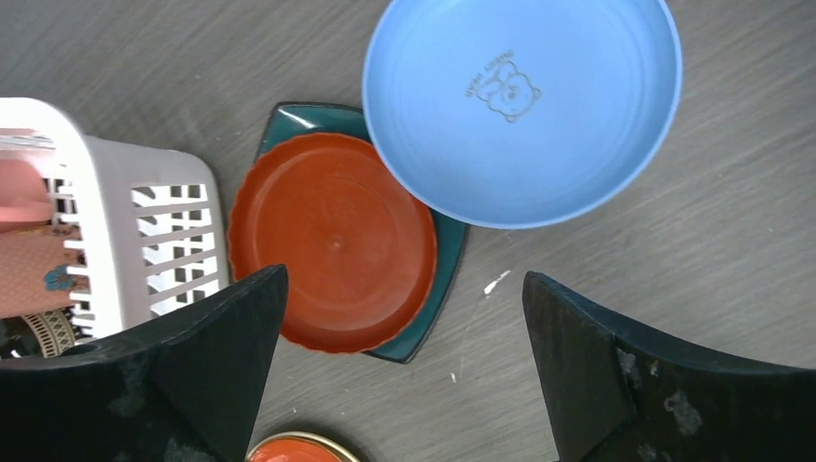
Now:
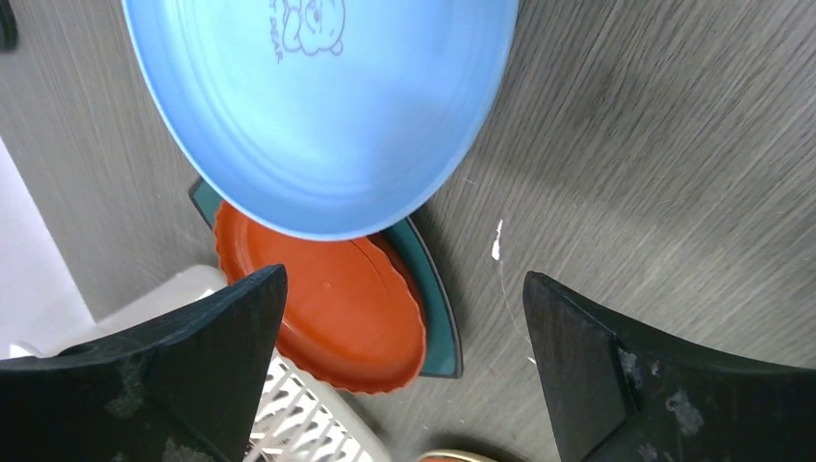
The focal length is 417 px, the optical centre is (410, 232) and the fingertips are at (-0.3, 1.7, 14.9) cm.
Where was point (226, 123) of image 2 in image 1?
[393, 99]
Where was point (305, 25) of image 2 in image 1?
[500, 94]
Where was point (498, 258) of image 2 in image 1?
[487, 293]
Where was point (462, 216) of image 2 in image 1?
[486, 254]
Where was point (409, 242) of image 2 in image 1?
[452, 241]
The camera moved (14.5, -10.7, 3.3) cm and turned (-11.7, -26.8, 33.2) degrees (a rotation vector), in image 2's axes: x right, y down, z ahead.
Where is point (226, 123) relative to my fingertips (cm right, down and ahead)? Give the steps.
In image 1: (393, 99)
Lens distortion: small
Corrected for the turn = (393, 99) rotated by (11.7, 26.8, -33.2) degrees = (484, -32)
Shift in x = 484 - 226 = 258 px
Pixels from centre = 484 - 410 = 74 px
Depth = (focal length * move right - pixels from centre * move ahead) / shift = (417 * 14.5 - 74 * 3.3) / 258 = (6046.5 - 244.2) / 258 = 5802.3 / 258 = 22.5 cm
Right of the camera = (x - centre x) * depth / focal length = (226 - 410) * 22.5 / 417 = -9.9 cm
Down from the camera = (y - centre y) * depth / focal length = (123 - 232) * 22.5 / 417 = -5.9 cm
Offset = (right, down, depth) - fingertips = (-9.9, -5.9, 22.5) - (-0.3, 1.7, 14.9) = (-9.6, -7.6, 7.6) cm
Between the fingers? no
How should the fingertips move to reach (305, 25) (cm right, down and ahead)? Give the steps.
In image 1: (500, 94)
Lens distortion: small
Corrected for the turn = (500, 94) rotated by (11.7, 26.8, -33.2) degrees = (596, -148)
Shift in x = 596 - 305 = 291 px
Pixels from centre = 596 - 410 = 186 px
Depth = (focal length * move right - pixels from centre * move ahead) / shift = (417 * 14.5 - 186 * 3.3) / 291 = (6046.5 - 613.8) / 291 = 5432.7 / 291 = 18.7 cm
Right of the camera = (x - centre x) * depth / focal length = (305 - 410) * 18.7 / 417 = -4.7 cm
Down from the camera = (y - centre y) * depth / focal length = (25 - 232) * 18.7 / 417 = -9.3 cm
Offset = (right, down, depth) - fingertips = (-4.7, -9.3, 18.7) - (-0.3, 1.7, 14.9) = (-4.4, -11.0, 3.8) cm
Between the fingers? no
